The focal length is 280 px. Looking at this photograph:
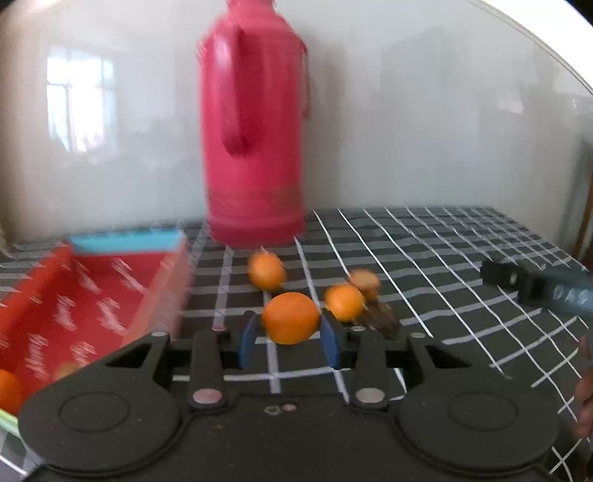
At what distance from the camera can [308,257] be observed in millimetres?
342

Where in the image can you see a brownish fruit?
(365, 281)

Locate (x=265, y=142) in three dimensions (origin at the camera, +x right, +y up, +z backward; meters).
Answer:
(-0.029, 0.130, -0.312)

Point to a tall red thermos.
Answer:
(256, 148)

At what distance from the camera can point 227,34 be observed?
21.3 centimetres

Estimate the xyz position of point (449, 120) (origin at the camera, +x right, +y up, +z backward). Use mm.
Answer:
(333, 272, -460)

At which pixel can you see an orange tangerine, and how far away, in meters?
[291, 316], 0.135 meters

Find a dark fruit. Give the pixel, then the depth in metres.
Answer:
[381,318], 0.211 metres

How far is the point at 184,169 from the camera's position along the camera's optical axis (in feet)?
1.47

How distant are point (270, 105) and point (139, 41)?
0.32 meters

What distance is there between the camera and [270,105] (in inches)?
11.55

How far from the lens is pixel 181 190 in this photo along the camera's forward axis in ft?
1.52

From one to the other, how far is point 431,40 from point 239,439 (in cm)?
64.4

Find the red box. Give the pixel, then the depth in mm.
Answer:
[92, 296], 255 mm

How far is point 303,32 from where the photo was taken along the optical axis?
0.37 meters

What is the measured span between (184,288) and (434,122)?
0.53 meters

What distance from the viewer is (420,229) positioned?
1.364 ft

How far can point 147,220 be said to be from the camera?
1.568ft

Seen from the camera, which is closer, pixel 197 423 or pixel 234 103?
pixel 197 423

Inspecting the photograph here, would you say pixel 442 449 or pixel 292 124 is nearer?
pixel 442 449

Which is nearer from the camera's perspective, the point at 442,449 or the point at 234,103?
the point at 442,449

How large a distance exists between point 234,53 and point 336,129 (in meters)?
0.27
